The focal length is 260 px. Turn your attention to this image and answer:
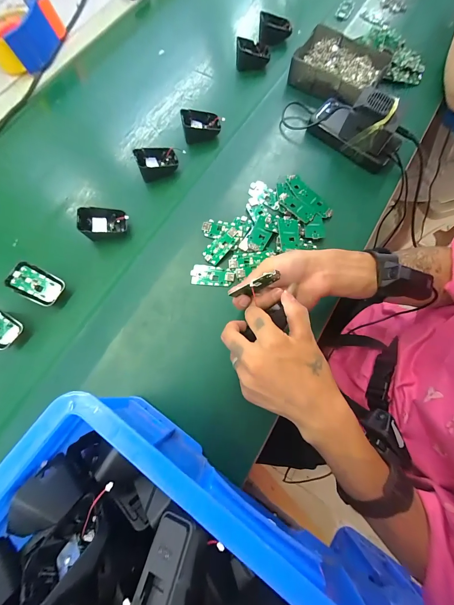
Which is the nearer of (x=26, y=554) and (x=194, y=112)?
(x=26, y=554)

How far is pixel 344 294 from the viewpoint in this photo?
326 millimetres

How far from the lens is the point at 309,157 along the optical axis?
18.69 inches

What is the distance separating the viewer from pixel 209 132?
46.2 cm

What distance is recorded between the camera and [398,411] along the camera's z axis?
0.37m

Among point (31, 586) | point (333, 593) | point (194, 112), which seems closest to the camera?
point (31, 586)

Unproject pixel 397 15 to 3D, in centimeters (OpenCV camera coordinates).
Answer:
(38.8, -65.0, 59.3)

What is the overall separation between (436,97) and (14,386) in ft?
2.94

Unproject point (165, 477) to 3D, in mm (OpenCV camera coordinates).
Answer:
(-47, 134, 198)

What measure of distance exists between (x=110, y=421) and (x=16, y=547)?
143mm

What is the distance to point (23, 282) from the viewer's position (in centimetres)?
37.7

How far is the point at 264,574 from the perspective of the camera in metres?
0.18

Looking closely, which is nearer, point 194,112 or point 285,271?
point 285,271

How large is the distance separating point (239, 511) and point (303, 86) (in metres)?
0.68

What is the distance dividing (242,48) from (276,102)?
0.418 ft

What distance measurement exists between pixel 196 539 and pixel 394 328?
43.1 centimetres

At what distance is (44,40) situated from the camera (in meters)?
0.56

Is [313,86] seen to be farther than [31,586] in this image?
Yes

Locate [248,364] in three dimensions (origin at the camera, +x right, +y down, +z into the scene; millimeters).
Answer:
(21, 59, 249)

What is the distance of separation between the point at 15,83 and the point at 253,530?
0.84 meters

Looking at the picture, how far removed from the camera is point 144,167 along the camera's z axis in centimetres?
42.7

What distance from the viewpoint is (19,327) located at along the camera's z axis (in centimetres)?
37.3

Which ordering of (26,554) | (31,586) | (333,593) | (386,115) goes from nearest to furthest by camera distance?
(31,586), (26,554), (333,593), (386,115)
